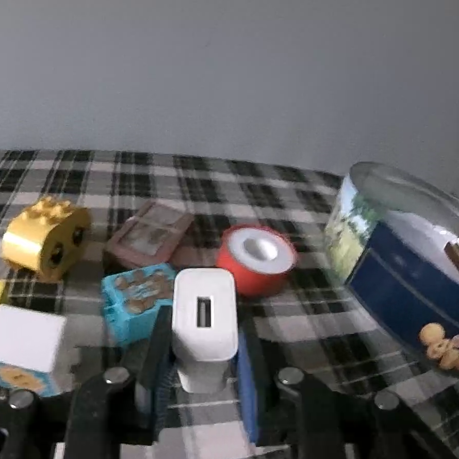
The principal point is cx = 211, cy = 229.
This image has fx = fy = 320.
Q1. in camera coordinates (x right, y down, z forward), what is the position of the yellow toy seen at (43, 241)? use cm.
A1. (-9.2, 0.3, 16.5)

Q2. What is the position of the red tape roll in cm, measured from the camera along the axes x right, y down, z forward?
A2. (4.0, 1.5, 23.1)

